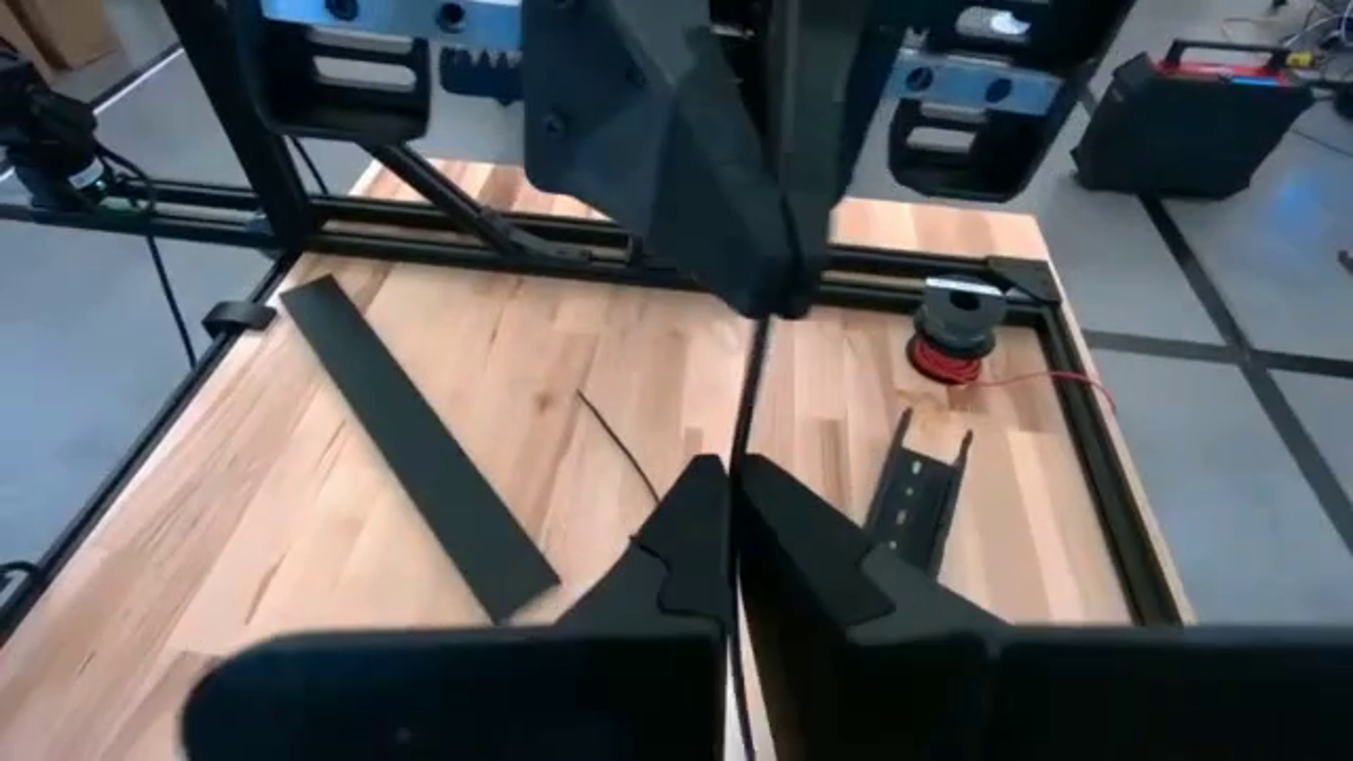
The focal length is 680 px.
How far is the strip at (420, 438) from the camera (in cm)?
50.2
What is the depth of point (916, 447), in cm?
54.4
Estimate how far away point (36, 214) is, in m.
0.68
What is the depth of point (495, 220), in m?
0.63
